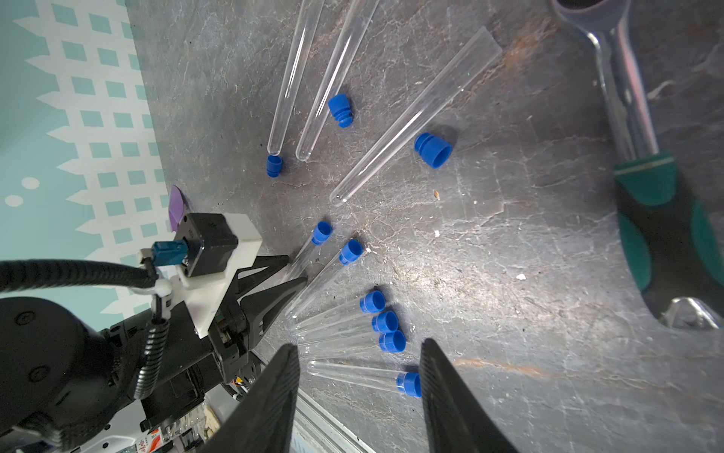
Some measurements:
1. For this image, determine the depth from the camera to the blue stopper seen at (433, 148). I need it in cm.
15.2
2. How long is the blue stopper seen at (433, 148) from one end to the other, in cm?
2.3
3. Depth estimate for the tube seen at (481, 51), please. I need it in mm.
136
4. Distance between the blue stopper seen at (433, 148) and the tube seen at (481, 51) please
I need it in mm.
52
